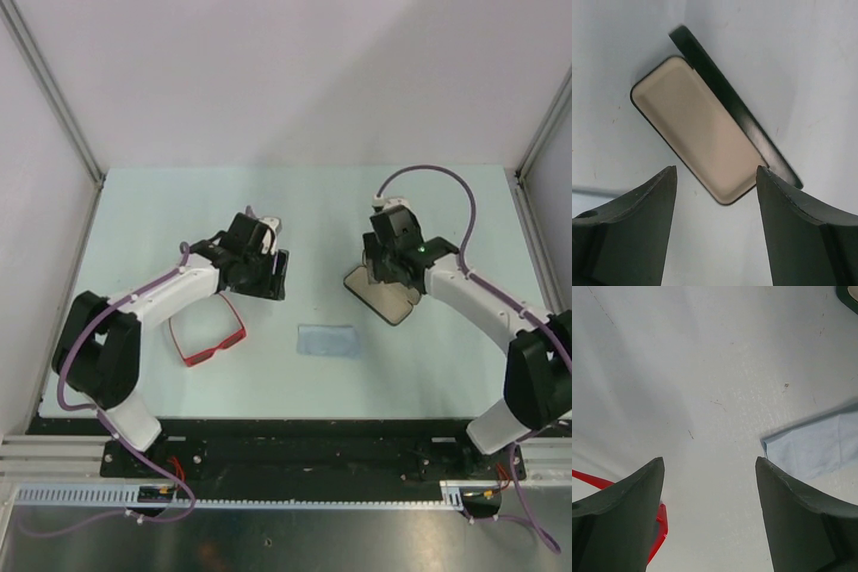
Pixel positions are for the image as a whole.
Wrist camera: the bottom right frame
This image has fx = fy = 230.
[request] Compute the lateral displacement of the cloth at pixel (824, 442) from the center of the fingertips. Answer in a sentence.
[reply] Measured left/right from the fingertips, the cloth at pixel (824, 442) sits 12.6 centimeters right.
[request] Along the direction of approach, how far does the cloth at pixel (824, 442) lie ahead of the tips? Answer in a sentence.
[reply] Along the tool axis, the cloth at pixel (824, 442) sits beyond the tool tip by 7.0 centimeters.
